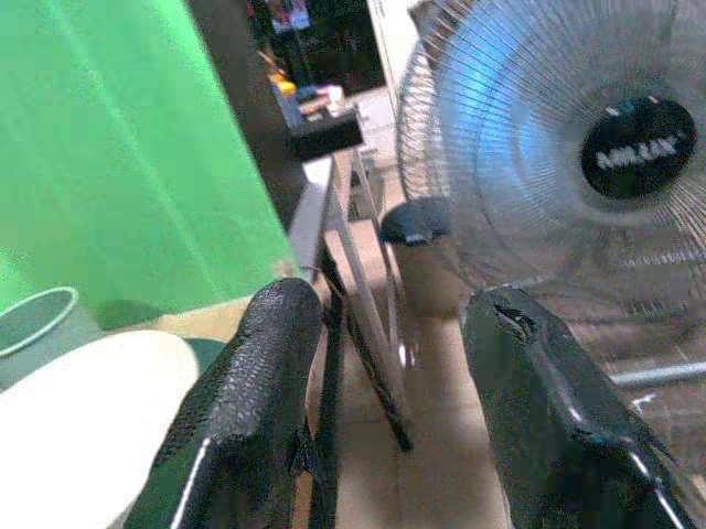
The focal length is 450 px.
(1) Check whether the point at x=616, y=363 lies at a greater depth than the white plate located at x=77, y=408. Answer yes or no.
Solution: Yes.
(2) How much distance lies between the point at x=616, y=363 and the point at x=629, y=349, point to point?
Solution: 2.2 cm.
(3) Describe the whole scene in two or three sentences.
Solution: Two dark gripper fingers reach into a cluttered indoor space with a tiled floor. On the left are a bright green panel, a pale greenish cup and a smooth white rounded object, while a round fan with a wire grille fills the upper right. Behind them are a dark-topped bin, metal legs or supports and a cluttered surface.
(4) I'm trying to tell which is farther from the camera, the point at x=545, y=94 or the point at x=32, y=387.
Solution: The point at x=545, y=94.
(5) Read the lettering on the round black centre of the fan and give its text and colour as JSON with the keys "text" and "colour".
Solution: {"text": "MILUX", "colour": "white"}
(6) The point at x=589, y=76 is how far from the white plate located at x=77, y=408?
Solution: 48.4 cm.
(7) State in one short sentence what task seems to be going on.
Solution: The gripper is open with nothing held between its fingers, perhaps moving toward or away from the white object and cup beside it, but the exact task isn't clear.
